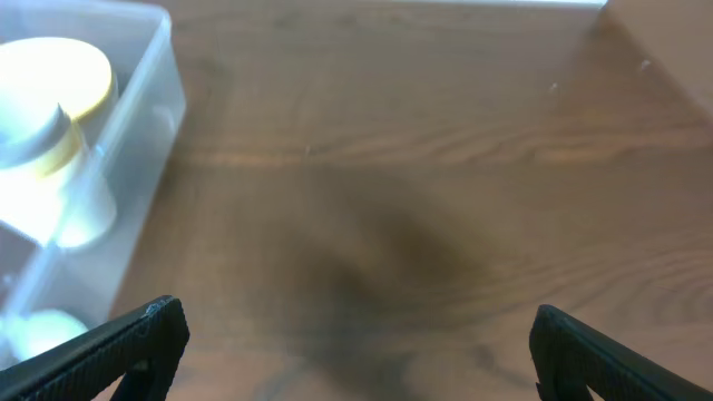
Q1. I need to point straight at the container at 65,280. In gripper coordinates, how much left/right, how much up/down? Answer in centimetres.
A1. 17.0 centimetres to the left and 5.9 centimetres down

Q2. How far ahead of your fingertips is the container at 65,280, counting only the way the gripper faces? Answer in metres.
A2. 0.098 metres

